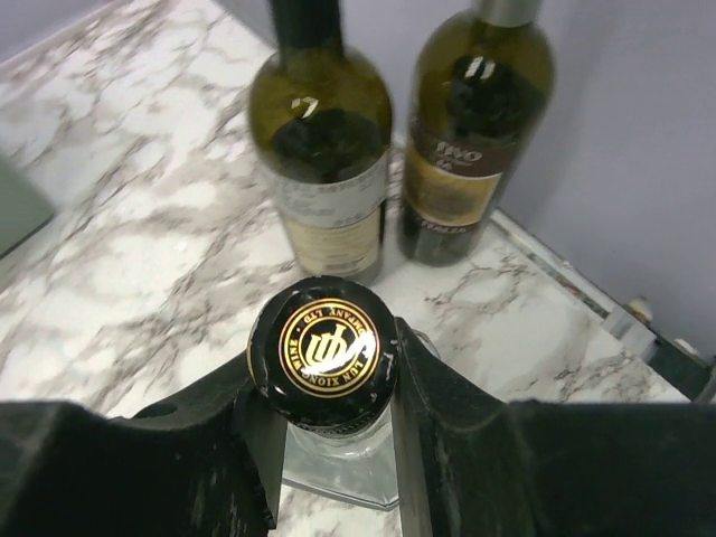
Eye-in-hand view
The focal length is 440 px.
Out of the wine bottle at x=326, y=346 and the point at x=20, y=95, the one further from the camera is the point at x=20, y=95.
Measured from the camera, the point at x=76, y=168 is 0.431 m away.
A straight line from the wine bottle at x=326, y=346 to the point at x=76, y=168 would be 0.440 m long.
